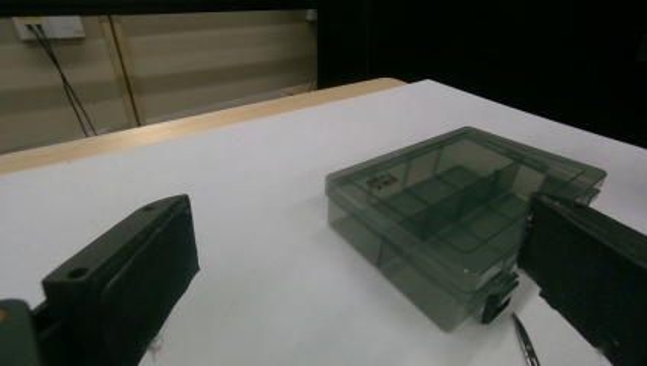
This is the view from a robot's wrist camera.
Seen from the camera, which is farther off, point 22,273 or the box @ 466,206?
It would be the box @ 466,206.
Seen from the camera, which is farther off, point 225,292 or point 597,241?
It would be point 225,292.
Seen from the camera, which is farther off, point 252,64 or point 95,165?
It would be point 252,64.
